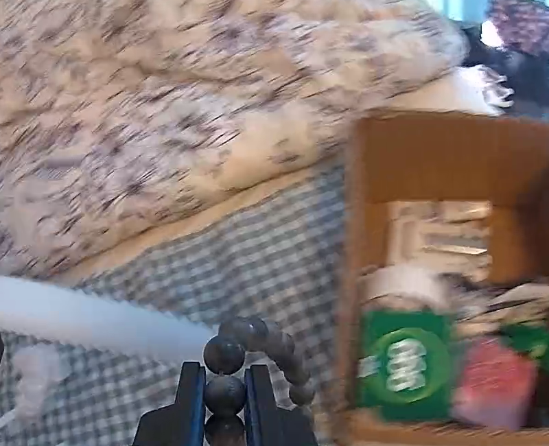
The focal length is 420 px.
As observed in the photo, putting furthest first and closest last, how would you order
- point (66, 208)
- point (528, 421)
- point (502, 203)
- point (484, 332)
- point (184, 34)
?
point (184, 34) > point (66, 208) > point (502, 203) > point (484, 332) > point (528, 421)

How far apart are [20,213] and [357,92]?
0.477 metres

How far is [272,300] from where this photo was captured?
447 mm

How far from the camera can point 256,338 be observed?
116mm

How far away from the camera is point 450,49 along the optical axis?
1.818 ft

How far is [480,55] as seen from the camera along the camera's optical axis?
145.3 cm

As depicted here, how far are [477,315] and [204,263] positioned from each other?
12.25 inches

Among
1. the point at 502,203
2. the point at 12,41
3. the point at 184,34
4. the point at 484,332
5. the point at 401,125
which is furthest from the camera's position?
the point at 12,41

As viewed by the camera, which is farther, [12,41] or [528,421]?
[12,41]

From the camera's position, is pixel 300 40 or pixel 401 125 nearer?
pixel 401 125

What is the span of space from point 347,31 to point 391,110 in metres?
0.200

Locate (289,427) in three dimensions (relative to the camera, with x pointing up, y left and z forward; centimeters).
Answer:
(-4.2, -0.4, 8.1)

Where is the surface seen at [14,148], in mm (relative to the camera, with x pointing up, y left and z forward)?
(140, 443, 625)

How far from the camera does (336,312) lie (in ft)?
1.402

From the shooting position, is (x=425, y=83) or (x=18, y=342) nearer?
(x=18, y=342)

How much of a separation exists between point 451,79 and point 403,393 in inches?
19.49

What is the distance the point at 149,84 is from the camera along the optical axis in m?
0.587

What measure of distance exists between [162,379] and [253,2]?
0.534 meters

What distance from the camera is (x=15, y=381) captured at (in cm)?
45.0

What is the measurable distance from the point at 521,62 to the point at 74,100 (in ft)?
4.997

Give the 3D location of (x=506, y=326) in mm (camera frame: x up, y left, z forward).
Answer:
(-87, -214, 334)

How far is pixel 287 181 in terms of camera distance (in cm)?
53.2

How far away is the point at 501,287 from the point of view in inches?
14.88
